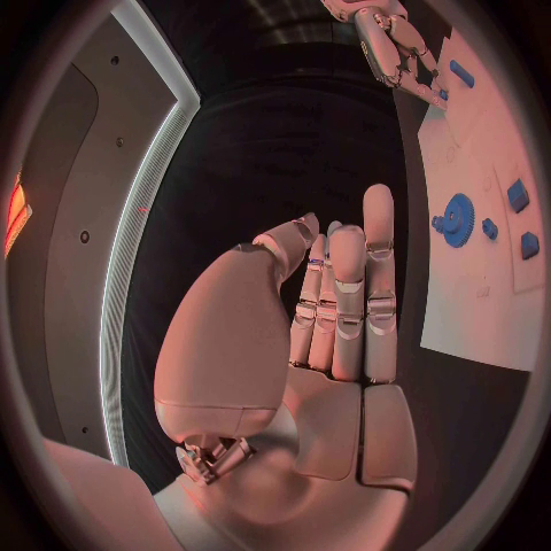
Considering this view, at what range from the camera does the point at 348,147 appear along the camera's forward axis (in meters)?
0.664

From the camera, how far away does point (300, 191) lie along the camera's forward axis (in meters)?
0.699

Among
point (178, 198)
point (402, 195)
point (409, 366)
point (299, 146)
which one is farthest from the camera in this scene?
point (178, 198)

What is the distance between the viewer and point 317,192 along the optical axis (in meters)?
0.677

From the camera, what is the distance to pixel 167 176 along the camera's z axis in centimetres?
103.8

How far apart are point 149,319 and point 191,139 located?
1.228 meters

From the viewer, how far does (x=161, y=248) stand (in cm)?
90.1

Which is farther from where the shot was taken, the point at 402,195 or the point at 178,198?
the point at 178,198

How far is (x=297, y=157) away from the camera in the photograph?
731 millimetres

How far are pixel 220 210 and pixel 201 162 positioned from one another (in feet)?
1.480

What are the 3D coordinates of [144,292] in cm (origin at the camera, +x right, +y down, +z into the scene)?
(-99.7, 9.9, 90.0)

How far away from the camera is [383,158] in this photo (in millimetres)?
604

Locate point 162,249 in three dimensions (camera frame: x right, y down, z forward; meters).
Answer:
(-0.799, -0.144, 0.895)

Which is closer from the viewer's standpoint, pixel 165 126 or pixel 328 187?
pixel 328 187

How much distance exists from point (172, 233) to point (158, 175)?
0.598 metres

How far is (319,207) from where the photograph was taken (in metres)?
0.664

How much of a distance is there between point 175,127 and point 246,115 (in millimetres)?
760

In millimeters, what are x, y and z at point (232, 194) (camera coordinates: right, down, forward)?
(-252, -362, 799)

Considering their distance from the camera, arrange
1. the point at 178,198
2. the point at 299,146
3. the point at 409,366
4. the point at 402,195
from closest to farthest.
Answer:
1. the point at 409,366
2. the point at 402,195
3. the point at 299,146
4. the point at 178,198

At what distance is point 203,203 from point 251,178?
32.6cm

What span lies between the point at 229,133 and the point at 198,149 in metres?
0.286

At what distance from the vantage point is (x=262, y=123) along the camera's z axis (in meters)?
0.839
